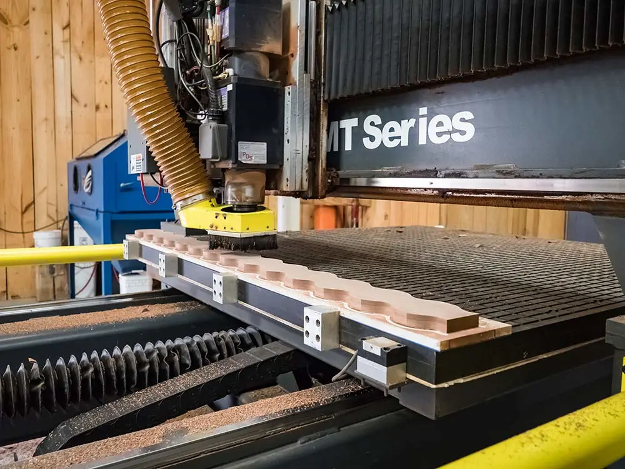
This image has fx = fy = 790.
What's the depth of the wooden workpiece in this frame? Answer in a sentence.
The wooden workpiece sits 1.78 m from the camera.
